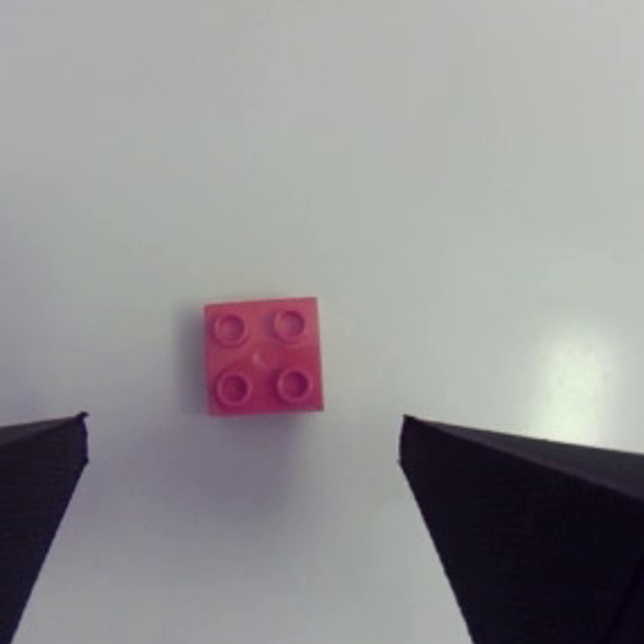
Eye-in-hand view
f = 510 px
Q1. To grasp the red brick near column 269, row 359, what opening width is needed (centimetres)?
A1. 3.1 cm

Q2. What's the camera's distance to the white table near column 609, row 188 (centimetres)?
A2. 15.6 cm

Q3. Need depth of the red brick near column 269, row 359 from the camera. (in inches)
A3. 5.4 in

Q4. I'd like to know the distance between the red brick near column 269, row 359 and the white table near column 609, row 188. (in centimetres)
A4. 14.4 cm

